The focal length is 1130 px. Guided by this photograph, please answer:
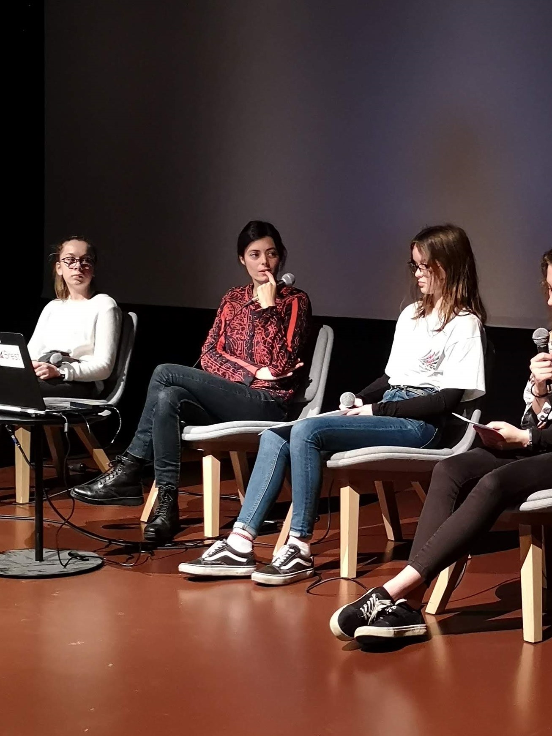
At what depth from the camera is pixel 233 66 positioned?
6.13m

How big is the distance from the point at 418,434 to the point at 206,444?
2.70 ft

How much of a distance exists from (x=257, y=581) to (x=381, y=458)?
21.8 inches

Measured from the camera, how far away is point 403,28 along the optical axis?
533 centimetres

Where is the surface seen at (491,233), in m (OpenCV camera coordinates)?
(0.98, -0.61, 5.12)

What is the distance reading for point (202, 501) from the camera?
4.98 meters

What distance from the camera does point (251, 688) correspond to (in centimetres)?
275

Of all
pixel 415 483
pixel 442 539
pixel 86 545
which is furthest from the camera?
pixel 415 483

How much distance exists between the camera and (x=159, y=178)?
6610 millimetres

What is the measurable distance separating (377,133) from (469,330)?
6.79ft

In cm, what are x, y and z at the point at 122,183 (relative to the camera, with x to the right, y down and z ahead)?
(-92, -111, 681)

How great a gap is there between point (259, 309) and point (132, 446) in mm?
743

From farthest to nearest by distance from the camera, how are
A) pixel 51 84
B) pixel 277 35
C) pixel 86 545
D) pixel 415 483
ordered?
pixel 51 84 > pixel 277 35 > pixel 415 483 > pixel 86 545

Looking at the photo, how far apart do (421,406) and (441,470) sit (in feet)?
1.47

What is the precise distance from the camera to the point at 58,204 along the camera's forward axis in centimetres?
716

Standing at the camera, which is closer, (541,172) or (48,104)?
(541,172)

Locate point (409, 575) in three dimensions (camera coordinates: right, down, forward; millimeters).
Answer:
(357, 556, 3034)

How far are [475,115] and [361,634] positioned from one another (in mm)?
2935

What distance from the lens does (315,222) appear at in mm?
5713

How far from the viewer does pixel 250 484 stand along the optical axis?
3762mm

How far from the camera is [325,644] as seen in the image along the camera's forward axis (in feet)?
10.1

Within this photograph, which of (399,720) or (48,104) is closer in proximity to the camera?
(399,720)

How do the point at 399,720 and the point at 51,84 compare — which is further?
the point at 51,84
